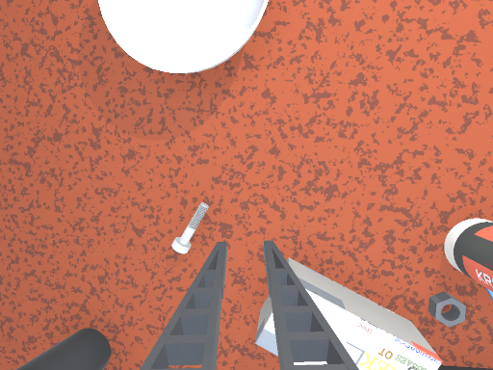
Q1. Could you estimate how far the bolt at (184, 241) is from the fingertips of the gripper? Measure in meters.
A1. About 0.15 m from the bolt at (184, 241).

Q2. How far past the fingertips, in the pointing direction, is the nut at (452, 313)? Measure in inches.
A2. About 3 in, forward only.

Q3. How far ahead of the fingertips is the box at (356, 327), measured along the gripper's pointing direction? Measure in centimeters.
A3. Looks like 4 cm.

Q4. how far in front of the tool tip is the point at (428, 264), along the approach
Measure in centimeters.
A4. 9 cm forward.

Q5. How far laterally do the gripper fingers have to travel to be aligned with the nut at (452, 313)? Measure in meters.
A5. Probably 0.20 m to the right.

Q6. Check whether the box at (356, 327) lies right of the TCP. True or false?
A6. true

